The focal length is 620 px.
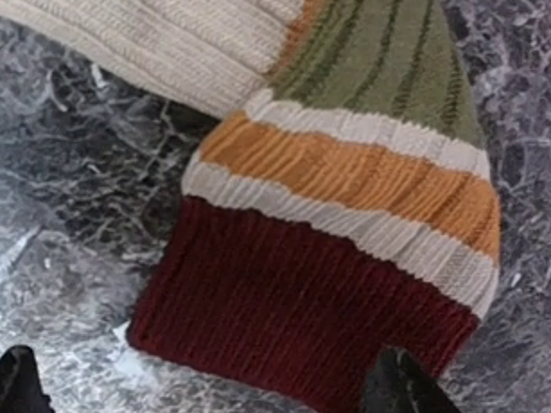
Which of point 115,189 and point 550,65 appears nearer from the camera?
point 115,189

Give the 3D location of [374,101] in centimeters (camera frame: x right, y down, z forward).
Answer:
(1.8, -1.8, 10.8)

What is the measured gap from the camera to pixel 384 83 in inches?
4.20

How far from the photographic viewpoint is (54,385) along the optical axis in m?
0.13

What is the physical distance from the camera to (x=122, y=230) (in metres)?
0.13

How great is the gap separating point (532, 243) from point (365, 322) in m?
0.06

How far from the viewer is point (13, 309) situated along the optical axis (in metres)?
0.13

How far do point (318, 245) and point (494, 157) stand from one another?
54 mm

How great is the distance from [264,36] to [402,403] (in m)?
0.08

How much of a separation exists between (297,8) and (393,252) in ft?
0.18

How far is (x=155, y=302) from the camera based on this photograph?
0.13m

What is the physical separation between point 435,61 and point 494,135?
0.146ft

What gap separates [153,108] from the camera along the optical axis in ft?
0.41

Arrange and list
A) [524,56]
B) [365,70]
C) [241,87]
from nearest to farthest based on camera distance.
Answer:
[365,70] < [241,87] < [524,56]

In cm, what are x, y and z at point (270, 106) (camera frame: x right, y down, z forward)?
(-0.1, -1.6, 10.1)

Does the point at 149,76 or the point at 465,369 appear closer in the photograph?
the point at 149,76

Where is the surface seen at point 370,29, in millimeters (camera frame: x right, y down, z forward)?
(16, -29, 98)

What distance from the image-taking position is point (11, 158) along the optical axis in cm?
11.9

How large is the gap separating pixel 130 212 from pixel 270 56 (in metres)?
0.04

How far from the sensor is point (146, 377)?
138mm

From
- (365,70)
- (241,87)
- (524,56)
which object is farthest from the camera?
(524,56)

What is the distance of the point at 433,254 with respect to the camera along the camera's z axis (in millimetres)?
133
